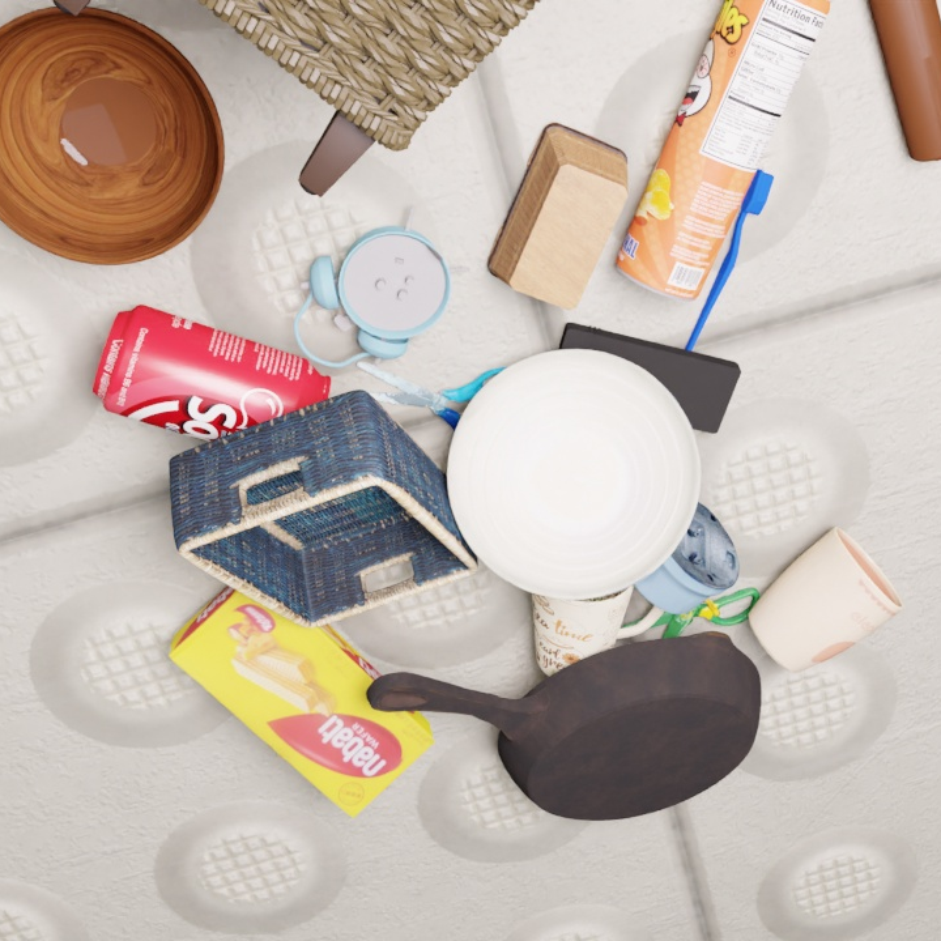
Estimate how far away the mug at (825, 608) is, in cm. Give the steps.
Edges: (762, 647), (875, 562)
Actual size ≈ 11.7 cm
Size in pixels = √((875 - 762)² + (647 - 562)²) = 141 px
Focal length ≈ 1200 px
Distance = focal length × actual size / size in pixels = 1200 × 11.7 / 141 = 99.6 cm
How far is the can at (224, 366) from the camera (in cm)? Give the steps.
Edges: (110, 325), (327, 398)
Actual size ≈ 15.4 cm
Size in pixels = √((327 - 110)² + (398 - 325)²) = 229 px
Distance = focal length × actual size / size in pixels = 1200 × 15.4 / 229 = 80.7 cm
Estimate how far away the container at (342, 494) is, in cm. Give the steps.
Edges: (183, 558), (438, 468)
Actual size ≈ 18.4 cm
Size in pixels = √((438 - 183)² + (558 - 468)²) = 270 px
Distance = focal length × actual size / size in pixels = 1200 × 18.4 / 270 = 81.8 cm
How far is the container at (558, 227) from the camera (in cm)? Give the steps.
Edges: (594, 137), (528, 296)
Actual size ≈ 11.4 cm
Size in pixels = √((594 - 528)² + (296 - 137)²) = 172 px
Distance = focal length × actual size / size in pixels = 1200 × 11.4 / 172 = 79.5 cm
